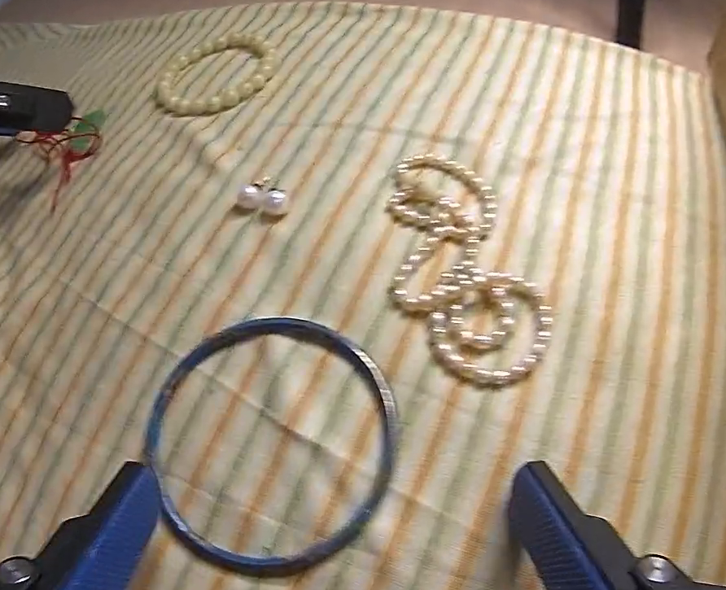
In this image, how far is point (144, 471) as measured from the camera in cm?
10.0

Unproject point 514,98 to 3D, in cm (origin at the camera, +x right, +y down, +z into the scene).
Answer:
(6.3, -8.1, 18.9)

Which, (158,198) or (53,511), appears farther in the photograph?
(158,198)

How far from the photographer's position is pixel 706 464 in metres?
0.112

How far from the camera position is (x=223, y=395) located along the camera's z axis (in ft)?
0.444

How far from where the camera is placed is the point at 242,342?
0.469 ft

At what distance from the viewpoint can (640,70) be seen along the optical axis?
0.200 m

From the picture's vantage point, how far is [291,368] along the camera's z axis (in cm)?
13.8

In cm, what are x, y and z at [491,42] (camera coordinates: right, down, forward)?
(6.2, -12.0, 21.2)

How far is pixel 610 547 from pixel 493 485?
46 mm

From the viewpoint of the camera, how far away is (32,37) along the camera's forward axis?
27.4cm

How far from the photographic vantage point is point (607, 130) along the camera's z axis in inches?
7.02

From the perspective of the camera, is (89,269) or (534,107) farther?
(534,107)

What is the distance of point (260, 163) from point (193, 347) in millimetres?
76

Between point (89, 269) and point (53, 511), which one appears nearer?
point (53, 511)

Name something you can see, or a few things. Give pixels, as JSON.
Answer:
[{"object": "blue bangle", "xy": [270, 445]}]

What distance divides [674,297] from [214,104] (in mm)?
193

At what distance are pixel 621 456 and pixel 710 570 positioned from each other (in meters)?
0.046
